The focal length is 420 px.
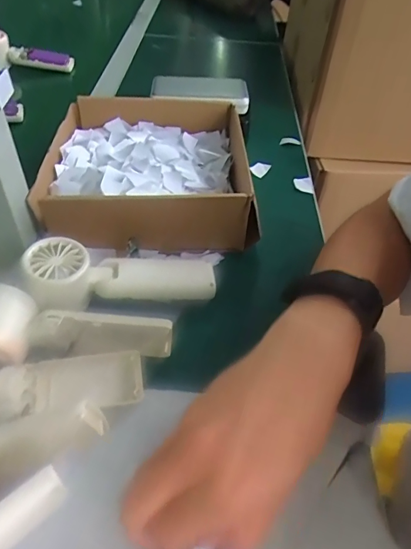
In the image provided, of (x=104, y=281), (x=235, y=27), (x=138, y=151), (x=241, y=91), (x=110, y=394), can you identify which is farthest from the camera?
(x=235, y=27)

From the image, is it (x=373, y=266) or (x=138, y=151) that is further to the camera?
(x=138, y=151)

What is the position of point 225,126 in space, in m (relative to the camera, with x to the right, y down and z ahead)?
(0.025, -0.187, 0.522)

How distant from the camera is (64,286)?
33.9cm

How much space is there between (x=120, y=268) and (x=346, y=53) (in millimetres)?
286

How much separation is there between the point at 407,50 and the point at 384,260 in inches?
6.70

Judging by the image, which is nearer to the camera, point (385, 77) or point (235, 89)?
point (385, 77)

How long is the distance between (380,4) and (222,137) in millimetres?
293

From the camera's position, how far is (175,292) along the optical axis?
1.229 ft

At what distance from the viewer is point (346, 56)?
1.267 ft

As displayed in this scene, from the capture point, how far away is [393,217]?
1.070 ft

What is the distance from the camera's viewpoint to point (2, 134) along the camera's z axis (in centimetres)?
33.5

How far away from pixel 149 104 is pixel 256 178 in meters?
0.163

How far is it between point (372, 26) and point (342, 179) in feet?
1.373

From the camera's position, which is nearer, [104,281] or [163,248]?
[104,281]

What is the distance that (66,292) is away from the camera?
1.119 ft

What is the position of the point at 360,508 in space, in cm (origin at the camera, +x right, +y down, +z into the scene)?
(10.0, 15.1, 28.0)

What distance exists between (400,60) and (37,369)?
0.385 meters

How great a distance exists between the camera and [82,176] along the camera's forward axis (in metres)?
0.432

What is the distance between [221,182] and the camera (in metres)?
0.468

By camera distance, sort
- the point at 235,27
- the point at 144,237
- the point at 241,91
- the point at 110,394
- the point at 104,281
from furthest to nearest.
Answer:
1. the point at 235,27
2. the point at 241,91
3. the point at 144,237
4. the point at 104,281
5. the point at 110,394

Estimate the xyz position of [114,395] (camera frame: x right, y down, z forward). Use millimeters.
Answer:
(-65, 87, 306)

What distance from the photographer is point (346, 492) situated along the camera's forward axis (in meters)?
0.285
